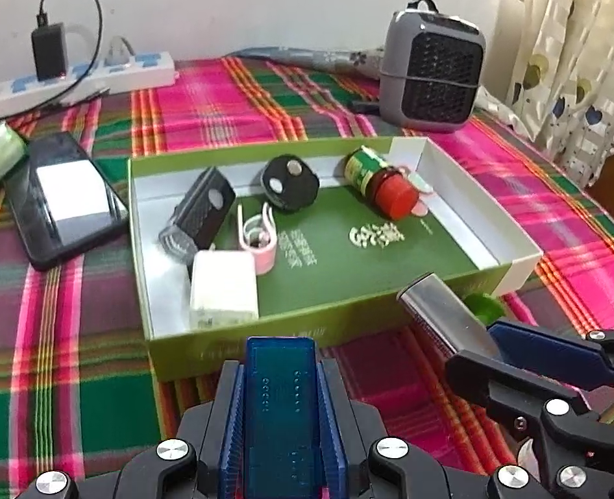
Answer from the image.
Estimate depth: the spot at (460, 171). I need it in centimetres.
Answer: It's 29.1 centimetres away.
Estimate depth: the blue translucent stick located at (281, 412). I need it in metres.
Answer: Roughly 0.105 metres from the viewpoint.
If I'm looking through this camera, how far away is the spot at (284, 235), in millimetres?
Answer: Roughly 251 millimetres from the viewpoint.
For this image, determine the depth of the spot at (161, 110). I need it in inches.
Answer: Around 14.4 inches.
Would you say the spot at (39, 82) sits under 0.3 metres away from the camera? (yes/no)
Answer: no
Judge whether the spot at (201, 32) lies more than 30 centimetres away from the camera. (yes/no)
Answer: yes
